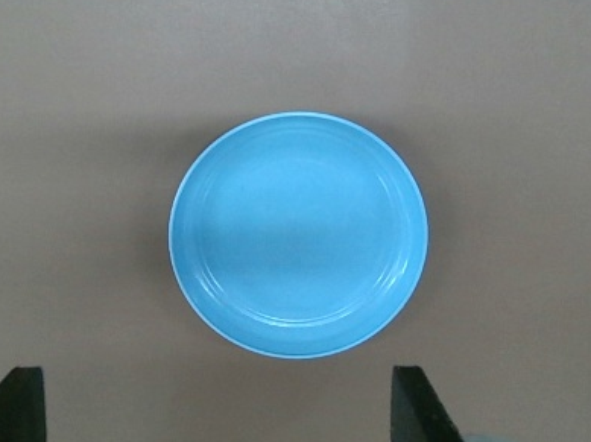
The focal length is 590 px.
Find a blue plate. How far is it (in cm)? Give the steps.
Pixel: (298, 230)
Opposite edges: (169, 235), (427, 235)
Span in the image = 427 − 169 = 258 px
Real span ≈ 19.8 cm
Depth = focal length × real span ÷ span in the image = 590 × 19.8 ÷ 258 = 45.3 cm
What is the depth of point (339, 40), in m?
0.447
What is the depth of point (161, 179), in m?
0.468
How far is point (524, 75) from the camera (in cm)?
45.1
